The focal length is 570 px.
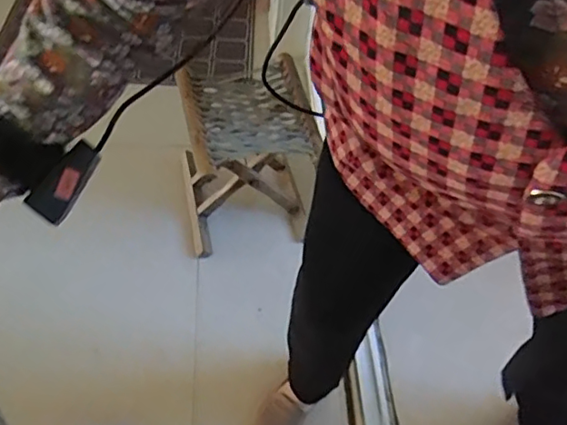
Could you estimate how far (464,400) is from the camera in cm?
115.4

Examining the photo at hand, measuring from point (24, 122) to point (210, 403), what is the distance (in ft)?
2.772

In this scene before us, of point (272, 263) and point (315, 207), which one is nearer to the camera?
point (315, 207)

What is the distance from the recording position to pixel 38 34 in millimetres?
402

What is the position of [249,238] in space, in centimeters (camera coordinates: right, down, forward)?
(-8.1, 6.1, 136.0)

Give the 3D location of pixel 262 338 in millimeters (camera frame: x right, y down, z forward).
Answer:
(-46, 269, 1226)

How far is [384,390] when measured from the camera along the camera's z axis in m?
1.153

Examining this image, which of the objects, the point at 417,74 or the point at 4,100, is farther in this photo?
the point at 4,100

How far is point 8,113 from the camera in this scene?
41.3cm

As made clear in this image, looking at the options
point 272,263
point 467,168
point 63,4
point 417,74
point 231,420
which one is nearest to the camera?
point 417,74

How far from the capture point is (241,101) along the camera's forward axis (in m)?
1.234

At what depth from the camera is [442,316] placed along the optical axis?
3.958ft

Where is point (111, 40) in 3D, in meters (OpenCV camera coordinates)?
(-0.126, -0.126, 0.414)

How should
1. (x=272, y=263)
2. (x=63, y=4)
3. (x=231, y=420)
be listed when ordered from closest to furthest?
1. (x=63, y=4)
2. (x=231, y=420)
3. (x=272, y=263)

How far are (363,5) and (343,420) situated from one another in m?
1.000

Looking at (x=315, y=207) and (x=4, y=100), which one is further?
(x=315, y=207)

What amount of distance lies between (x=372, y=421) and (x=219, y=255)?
0.487 m

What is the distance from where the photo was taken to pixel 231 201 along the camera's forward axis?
139.3cm

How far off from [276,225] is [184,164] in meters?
0.317

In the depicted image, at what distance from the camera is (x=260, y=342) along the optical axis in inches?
47.99

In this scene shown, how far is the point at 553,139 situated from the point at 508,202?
65 millimetres

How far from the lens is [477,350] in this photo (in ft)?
3.876

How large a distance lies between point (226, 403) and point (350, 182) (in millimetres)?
711
